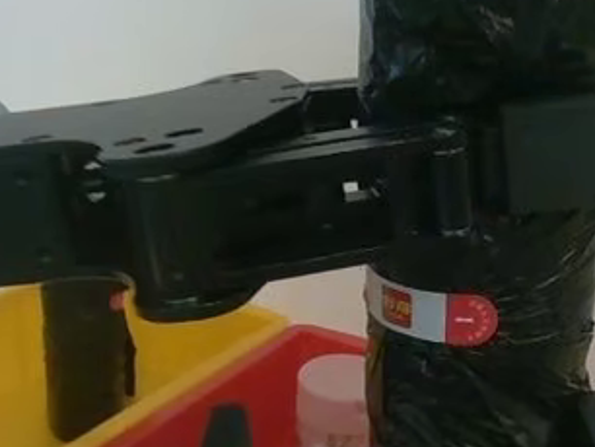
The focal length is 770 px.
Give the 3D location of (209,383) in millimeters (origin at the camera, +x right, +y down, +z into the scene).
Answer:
(-46, 85, 406)

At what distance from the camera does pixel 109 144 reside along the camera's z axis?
0.398ft

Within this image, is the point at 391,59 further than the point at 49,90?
No

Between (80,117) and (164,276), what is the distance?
52 mm

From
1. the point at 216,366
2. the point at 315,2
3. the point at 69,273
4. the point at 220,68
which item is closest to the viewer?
the point at 69,273

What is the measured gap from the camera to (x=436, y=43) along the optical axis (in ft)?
0.394

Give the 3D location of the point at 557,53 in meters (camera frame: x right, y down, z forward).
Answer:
(0.041, -0.027, 0.118)

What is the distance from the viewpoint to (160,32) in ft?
1.972

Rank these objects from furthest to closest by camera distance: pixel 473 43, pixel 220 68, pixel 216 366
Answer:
pixel 220 68 > pixel 216 366 > pixel 473 43

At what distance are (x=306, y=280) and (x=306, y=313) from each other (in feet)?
0.088

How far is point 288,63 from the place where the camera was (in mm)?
549

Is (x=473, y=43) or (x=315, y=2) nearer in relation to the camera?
(x=473, y=43)

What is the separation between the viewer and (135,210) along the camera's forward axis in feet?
0.372

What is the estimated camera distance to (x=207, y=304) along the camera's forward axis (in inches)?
4.55

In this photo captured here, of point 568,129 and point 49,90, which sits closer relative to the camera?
point 568,129

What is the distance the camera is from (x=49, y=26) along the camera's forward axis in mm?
662

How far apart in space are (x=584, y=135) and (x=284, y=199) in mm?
50

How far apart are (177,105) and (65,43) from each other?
55.0 cm

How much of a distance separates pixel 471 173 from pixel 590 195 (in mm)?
21

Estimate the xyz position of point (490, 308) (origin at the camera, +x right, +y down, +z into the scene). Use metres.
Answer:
(0.035, 0.015, 0.136)

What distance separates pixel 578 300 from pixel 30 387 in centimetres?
44.8

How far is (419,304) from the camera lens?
5.51 inches

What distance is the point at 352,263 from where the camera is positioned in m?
0.120
